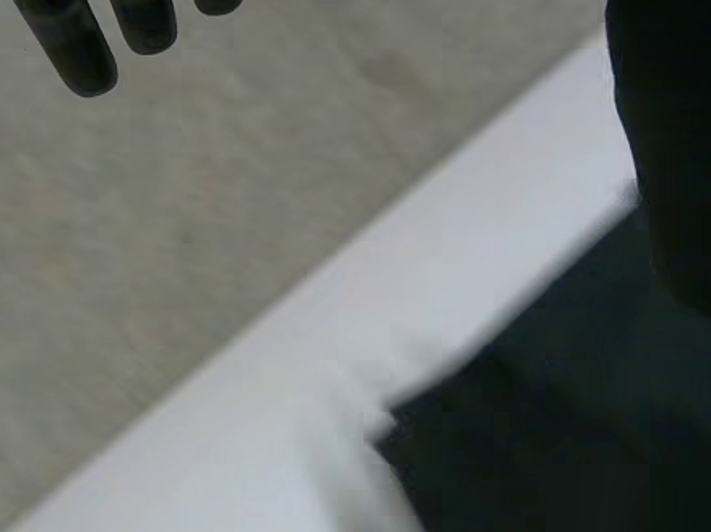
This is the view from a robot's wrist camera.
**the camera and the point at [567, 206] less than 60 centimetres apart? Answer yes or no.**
yes

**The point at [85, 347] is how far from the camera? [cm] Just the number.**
54.8

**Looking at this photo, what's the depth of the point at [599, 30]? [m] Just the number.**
0.642

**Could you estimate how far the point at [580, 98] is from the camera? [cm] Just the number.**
53.1

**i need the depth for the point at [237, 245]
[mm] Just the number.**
572

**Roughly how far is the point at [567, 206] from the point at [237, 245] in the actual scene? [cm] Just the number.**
29.5

